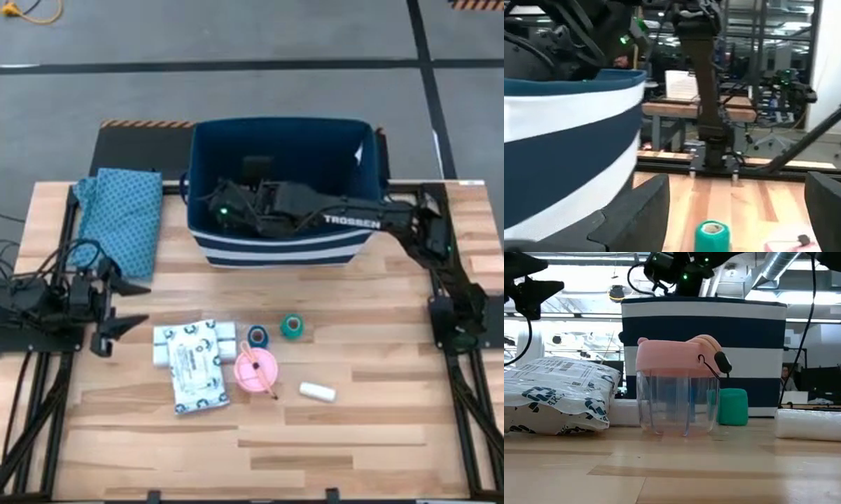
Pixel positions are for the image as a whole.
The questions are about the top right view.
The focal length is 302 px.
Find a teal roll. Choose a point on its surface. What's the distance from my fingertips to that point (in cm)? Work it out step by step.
Where the fingertips would meet: pixel (741, 187), depth ≈ 11.0 cm
Teal roll: pixel (713, 240), depth ≈ 41.1 cm
Ahead = object depth - fingertip depth = 41.1 - 11.0 = 30.1 cm
Right of the fingertips ≈ -1.0 cm
Down from the fingertips ≈ 12.5 cm
Straight-line distance = sqrt(ahead^2 + right^2 + down^2) = sqrt(30.1^2 + (-1.0)^2 + 12.5^2) = 32.6 cm
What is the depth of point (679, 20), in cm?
54.8
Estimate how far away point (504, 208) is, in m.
0.208
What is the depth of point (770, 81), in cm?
275.8
